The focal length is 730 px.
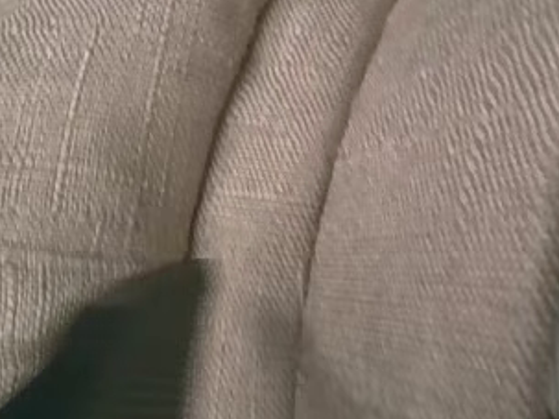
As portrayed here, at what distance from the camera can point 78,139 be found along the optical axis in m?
0.114

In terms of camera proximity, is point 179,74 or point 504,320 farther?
point 179,74

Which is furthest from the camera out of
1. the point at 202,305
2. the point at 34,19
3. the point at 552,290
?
the point at 34,19

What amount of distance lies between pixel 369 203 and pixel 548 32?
0.121ft

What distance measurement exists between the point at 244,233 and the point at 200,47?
0.032m

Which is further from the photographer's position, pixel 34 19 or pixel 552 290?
pixel 34 19

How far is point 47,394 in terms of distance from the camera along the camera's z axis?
7.1 centimetres

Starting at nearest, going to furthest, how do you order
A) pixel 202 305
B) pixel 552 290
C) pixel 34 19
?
1. pixel 552 290
2. pixel 202 305
3. pixel 34 19

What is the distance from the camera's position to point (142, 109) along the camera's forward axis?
0.118 metres

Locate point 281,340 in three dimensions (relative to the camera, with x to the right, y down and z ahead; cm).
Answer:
(0.0, 2.1, 11.6)

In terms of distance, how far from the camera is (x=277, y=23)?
0.131 metres

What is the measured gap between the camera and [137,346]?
3.14 inches

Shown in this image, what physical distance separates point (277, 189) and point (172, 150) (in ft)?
0.059

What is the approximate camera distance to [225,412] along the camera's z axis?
115mm

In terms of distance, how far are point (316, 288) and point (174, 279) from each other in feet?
0.103

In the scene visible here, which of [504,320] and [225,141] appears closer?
[504,320]

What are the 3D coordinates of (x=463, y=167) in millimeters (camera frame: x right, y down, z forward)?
(22, -5, 85)

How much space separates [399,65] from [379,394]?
53 mm

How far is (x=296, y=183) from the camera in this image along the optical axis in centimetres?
11.9

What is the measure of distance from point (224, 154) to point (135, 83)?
0.72 inches

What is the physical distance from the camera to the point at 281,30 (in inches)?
5.12

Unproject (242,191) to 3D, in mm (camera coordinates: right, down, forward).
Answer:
(-6, -3, 122)

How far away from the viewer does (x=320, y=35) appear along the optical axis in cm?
12.7
